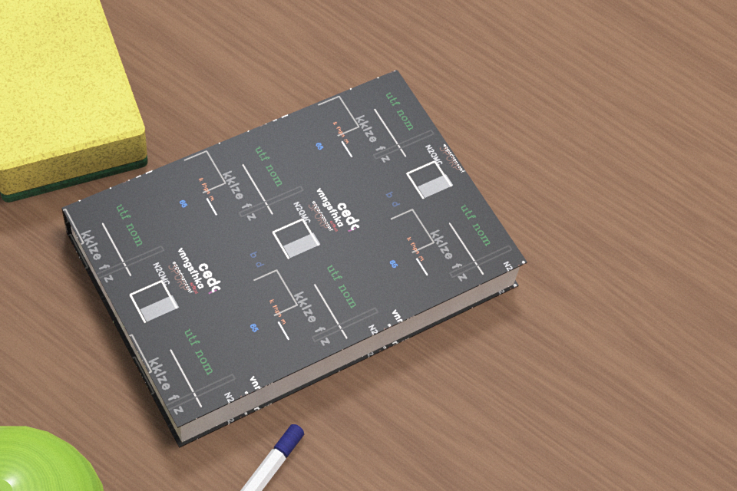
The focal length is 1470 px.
Give the depth of the book at column 290, row 253 relative to the camera. 66.7 cm.
How far off is point column 633, row 192 from whoever took this picture? 72.7 cm.
Compared with point column 539, row 18, is point column 358, row 321 farther from the camera? Write 1 for yes and 0 for no. 0
please estimate depth for point column 12, row 166 67.1 cm.
what depth is point column 388, row 147 at 70.0 cm.
Is the separation between point column 328, row 130 and the camera under 100 cm? Write 1 for yes and 0 for no. 1
From this vantage point, how far off is point column 368, row 233? 67.6 cm.
